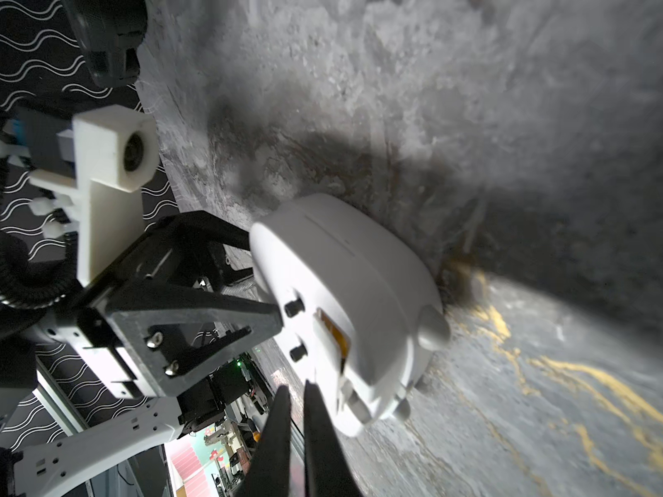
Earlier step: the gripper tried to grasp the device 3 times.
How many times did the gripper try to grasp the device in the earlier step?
3 times

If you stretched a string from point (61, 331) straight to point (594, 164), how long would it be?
20.5 centimetres.

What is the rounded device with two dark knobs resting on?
a marbled stone-look surface

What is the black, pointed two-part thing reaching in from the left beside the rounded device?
a robot gripper

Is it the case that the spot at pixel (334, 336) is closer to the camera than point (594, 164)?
No.

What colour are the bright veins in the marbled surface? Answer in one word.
yellow

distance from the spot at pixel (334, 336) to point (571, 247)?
6.9 centimetres.

